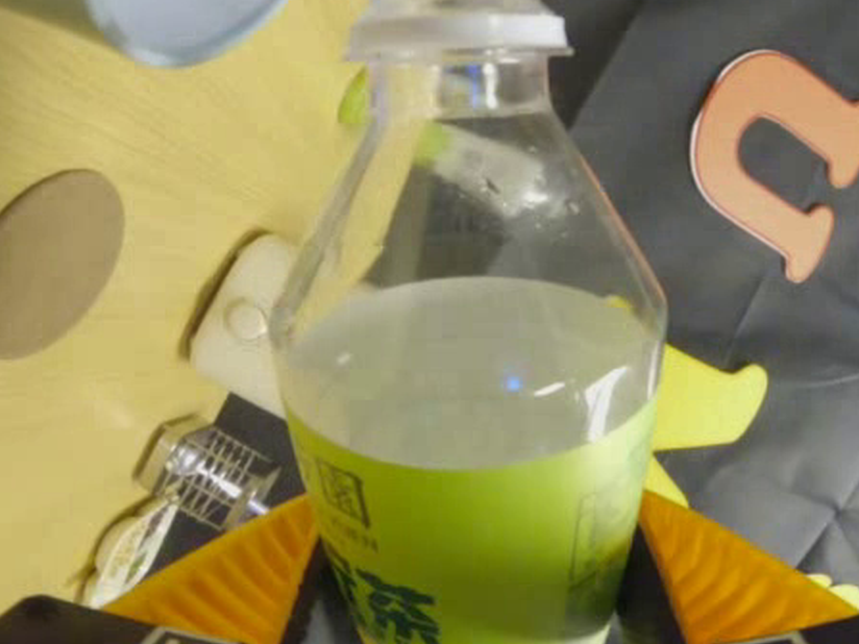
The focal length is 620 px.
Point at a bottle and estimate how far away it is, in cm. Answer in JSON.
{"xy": [467, 320], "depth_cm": 8.5}
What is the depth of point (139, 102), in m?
0.300
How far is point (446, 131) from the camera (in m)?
0.091
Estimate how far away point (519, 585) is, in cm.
9.0
